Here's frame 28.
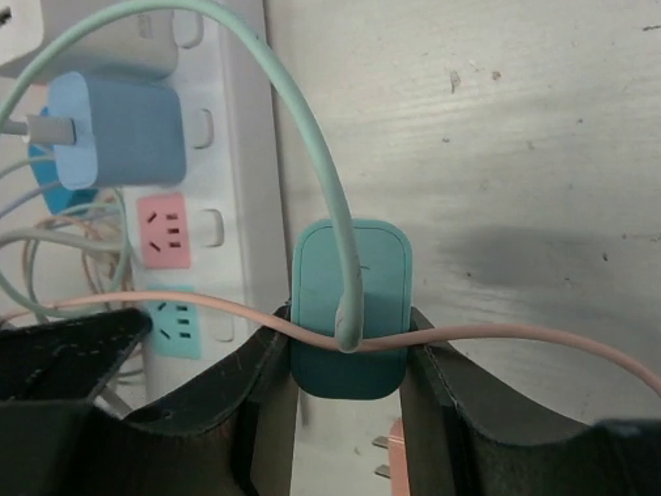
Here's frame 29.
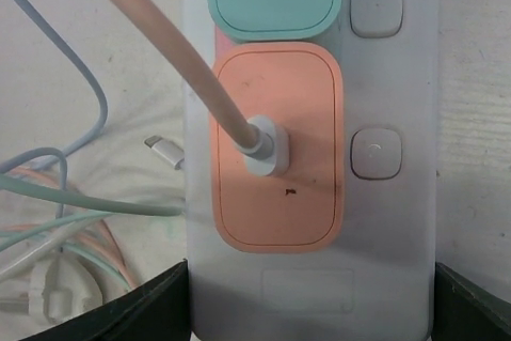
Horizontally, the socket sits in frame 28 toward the left.
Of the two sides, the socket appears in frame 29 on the right.
